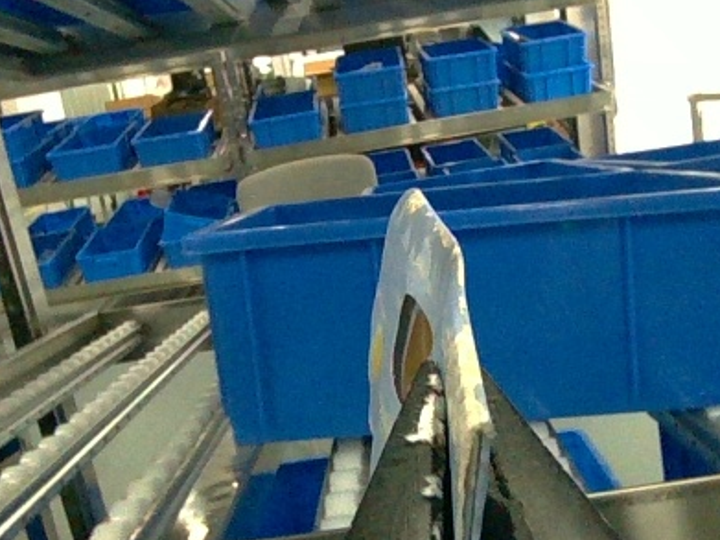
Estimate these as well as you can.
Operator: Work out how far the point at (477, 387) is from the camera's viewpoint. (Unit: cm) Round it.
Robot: Around 9 centimetres.
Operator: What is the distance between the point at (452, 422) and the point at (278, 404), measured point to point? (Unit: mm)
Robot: Just about 547 millimetres.
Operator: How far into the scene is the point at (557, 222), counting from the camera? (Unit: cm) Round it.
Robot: I'd estimate 56 centimetres.
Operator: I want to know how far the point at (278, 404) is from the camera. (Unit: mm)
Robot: The camera is 622 millimetres from the point at (278, 404).
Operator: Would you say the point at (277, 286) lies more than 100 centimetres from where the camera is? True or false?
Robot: false
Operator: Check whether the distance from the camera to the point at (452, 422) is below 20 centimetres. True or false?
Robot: true
